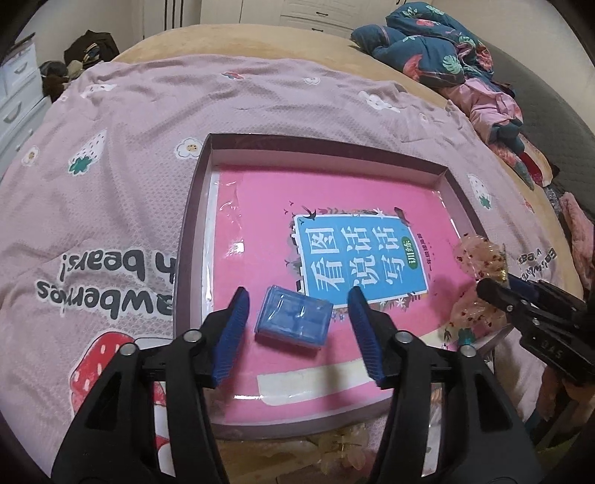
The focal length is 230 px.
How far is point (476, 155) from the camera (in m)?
0.391
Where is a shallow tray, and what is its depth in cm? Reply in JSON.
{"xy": [193, 223], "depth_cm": 15.0}
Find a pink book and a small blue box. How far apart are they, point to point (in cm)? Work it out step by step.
Pink book: at (335, 209), depth ≈ 21.6 cm
Small blue box: at (294, 322), depth ≈ 13.0 cm
Difference across the image ≈ 8.6 cm
Depth difference = 21.6 - 13.0 = 8.6 cm
Straight-line distance = sqrt(difference across the image^2 + depth difference^2) = sqrt(8.6^2 + 8.6^2) = 12.2 cm
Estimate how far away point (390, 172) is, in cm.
25.7
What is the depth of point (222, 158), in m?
0.205
